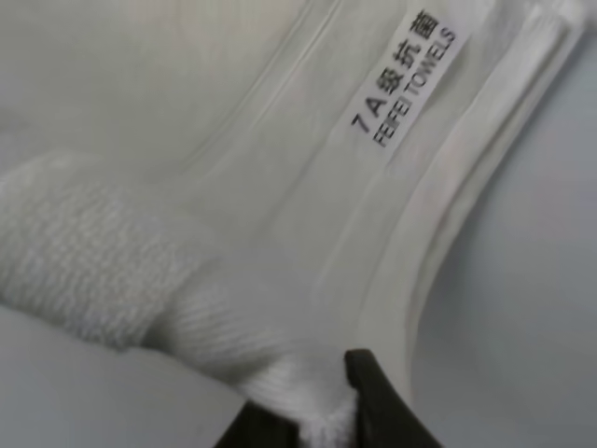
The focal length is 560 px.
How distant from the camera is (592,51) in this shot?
0.844 feet
